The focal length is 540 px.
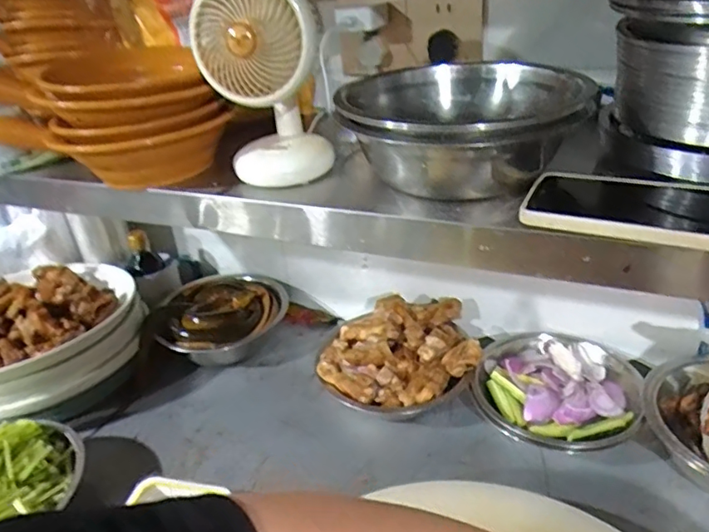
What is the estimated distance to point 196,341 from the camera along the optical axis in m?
0.758

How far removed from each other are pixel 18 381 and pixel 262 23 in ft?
1.707

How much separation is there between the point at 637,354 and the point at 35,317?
77.0cm

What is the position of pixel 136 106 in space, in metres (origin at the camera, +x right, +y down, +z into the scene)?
(-0.171, -0.125, 0.428)

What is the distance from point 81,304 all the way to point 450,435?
0.516 metres

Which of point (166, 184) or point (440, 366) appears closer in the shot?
point (166, 184)

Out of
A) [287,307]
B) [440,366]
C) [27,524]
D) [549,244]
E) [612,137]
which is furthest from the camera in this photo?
[287,307]

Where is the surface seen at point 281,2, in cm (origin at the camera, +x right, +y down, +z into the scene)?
(-5.5, -19.7, 40.7)

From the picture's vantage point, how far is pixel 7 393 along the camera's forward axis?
648 millimetres

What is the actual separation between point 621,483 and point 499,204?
0.352 meters

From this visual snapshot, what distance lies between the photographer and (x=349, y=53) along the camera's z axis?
630mm

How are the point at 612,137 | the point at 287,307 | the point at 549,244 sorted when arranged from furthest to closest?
the point at 287,307, the point at 612,137, the point at 549,244

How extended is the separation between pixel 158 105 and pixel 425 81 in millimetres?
239

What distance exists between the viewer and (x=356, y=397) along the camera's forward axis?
657mm

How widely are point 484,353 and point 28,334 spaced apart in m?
0.576

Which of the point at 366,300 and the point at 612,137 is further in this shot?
the point at 366,300

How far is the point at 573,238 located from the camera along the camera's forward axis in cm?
37.3

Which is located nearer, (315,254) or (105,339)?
(105,339)

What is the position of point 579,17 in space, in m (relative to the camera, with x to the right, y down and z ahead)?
(0.220, -0.243, 0.531)

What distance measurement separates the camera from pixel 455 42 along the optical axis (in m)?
0.592

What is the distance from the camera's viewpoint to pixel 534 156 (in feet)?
1.376

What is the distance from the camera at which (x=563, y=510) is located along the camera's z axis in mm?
475

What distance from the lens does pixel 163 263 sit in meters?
0.872
